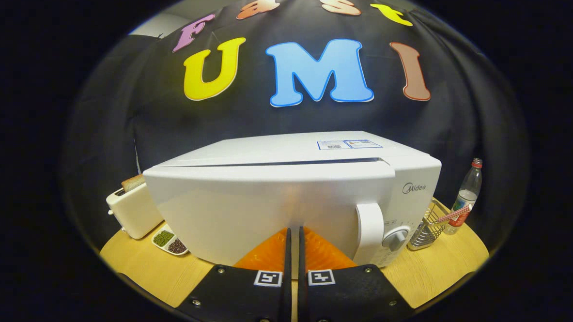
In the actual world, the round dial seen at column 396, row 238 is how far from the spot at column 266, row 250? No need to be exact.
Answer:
Around 15 cm.
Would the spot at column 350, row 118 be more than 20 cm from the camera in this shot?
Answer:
Yes.
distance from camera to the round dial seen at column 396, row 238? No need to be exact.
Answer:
Around 13 cm.
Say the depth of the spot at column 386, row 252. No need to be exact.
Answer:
Around 15 cm.
